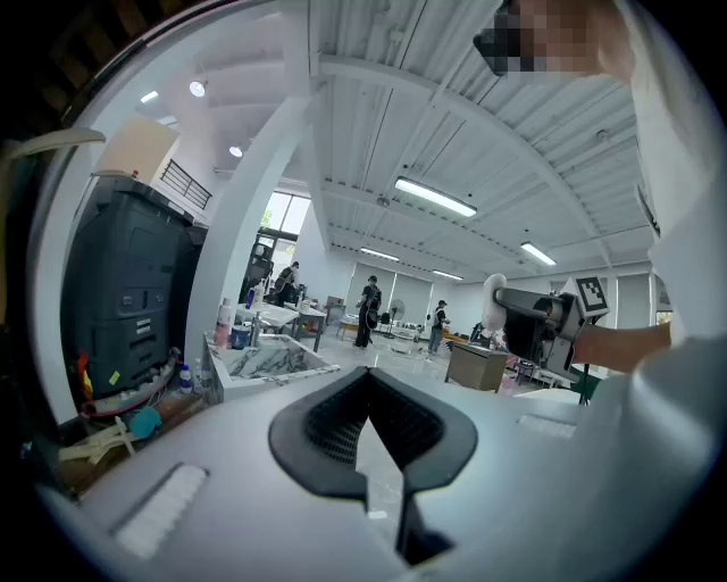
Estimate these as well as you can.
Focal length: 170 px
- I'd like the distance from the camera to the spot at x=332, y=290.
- 212.1 inches
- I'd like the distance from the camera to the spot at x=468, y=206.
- 74.5 inches
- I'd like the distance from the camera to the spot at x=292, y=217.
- 219.7 inches
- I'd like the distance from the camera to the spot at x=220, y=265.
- 32.2 inches
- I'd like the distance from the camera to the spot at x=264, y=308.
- 64.2 inches
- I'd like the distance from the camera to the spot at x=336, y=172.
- 90.6 inches
